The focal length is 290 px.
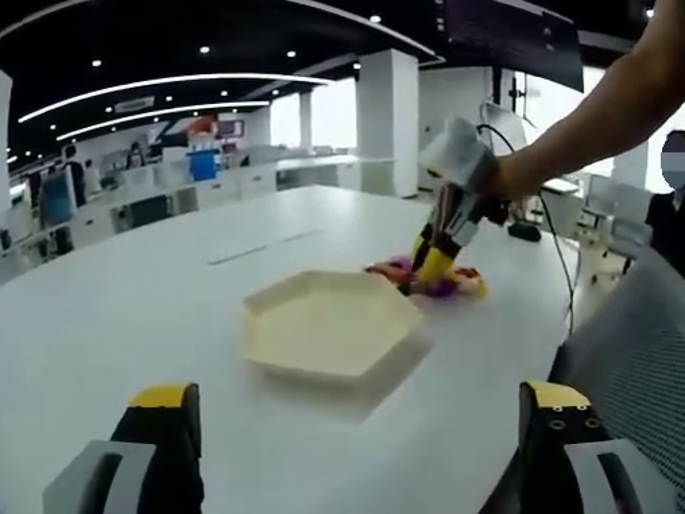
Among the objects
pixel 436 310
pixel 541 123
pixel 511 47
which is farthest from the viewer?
pixel 541 123

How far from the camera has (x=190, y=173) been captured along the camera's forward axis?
225.7 cm

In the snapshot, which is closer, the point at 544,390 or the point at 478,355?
the point at 544,390

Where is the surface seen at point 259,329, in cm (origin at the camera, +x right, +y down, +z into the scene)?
(-10.3, 8.9, 33.5)

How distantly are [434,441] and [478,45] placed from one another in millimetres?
1037

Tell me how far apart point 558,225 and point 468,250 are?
8.111 ft

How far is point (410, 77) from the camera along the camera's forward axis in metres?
4.09

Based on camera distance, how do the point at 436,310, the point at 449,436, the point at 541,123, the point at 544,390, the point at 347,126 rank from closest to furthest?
the point at 544,390 → the point at 449,436 → the point at 436,310 → the point at 541,123 → the point at 347,126

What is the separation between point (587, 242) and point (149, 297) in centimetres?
425.2

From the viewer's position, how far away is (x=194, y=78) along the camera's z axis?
4.02 meters

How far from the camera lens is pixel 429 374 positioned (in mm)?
265

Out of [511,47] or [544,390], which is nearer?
[544,390]

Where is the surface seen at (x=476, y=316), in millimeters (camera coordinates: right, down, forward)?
(183, 81, 353)

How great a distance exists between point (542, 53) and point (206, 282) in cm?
123.3

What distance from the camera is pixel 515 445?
167 millimetres

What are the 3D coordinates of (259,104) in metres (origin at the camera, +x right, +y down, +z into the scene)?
(-1.851, -3.336, 5.440)

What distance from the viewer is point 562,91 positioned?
279.1cm

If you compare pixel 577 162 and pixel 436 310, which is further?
pixel 436 310

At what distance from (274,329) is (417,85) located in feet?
16.91

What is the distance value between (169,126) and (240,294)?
7112 millimetres

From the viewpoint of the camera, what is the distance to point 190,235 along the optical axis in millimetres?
745

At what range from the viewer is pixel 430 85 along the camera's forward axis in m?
4.48

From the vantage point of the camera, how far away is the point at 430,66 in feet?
14.28
